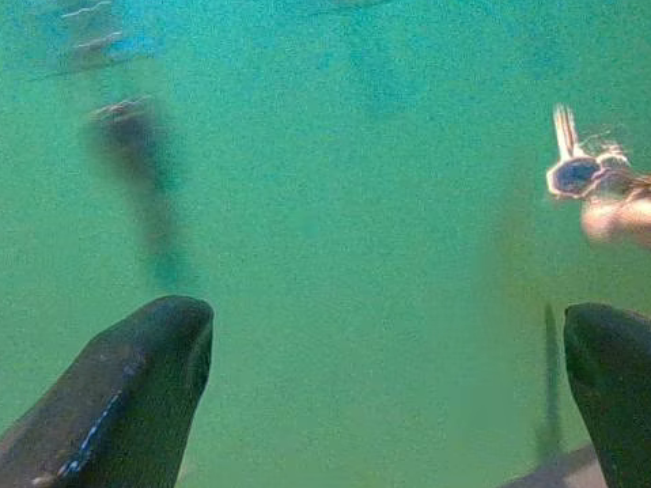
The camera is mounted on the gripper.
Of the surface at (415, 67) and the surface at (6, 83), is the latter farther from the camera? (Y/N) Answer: N
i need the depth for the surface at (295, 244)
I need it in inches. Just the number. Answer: 9.8
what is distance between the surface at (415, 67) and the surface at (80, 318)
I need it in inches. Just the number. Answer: 6.9
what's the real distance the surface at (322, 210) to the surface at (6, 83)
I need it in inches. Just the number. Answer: 5.0
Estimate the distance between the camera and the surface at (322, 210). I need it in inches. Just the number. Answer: 9.8
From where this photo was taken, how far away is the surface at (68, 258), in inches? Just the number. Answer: 8.5
